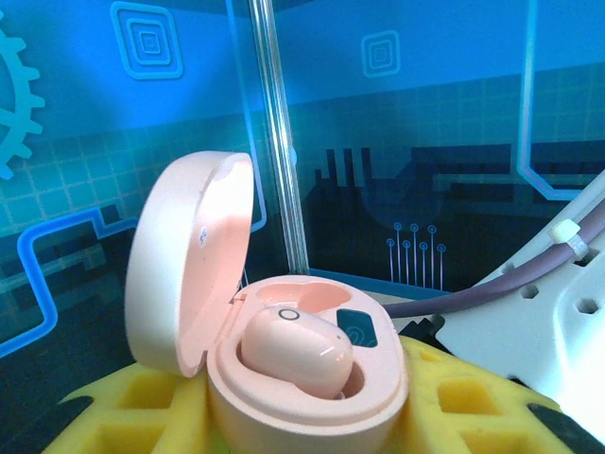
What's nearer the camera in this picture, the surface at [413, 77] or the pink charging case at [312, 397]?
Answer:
pink charging case at [312, 397]
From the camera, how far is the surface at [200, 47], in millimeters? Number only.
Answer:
694
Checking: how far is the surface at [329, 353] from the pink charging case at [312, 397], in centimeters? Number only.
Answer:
0.8
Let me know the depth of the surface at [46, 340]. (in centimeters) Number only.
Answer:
52.2
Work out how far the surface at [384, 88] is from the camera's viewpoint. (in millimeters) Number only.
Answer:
705
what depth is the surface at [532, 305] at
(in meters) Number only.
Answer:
0.128
